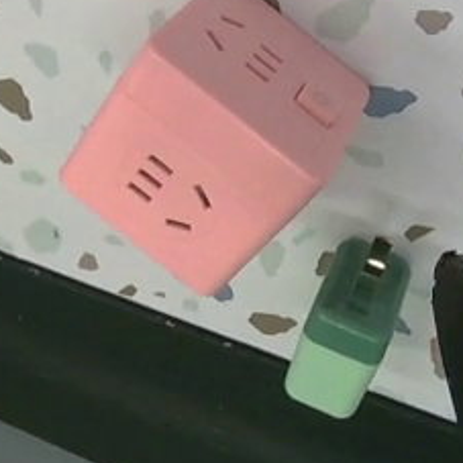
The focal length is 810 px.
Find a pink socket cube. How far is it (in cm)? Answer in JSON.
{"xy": [227, 123], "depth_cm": 20.3}
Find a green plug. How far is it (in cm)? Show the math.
Location: (349, 327)
Opposite edges: (315, 408), (386, 242)
Span in the image = √((386 - 315)² + (408 - 242)²) = 181 px
Actual span ≈ 6.1 cm
Distance = focal length · actual span / span in the image = 810 · 6.1 / 181 = 27.3 cm
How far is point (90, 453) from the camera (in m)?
0.401
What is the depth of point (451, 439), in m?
0.310
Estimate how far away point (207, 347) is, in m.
0.334
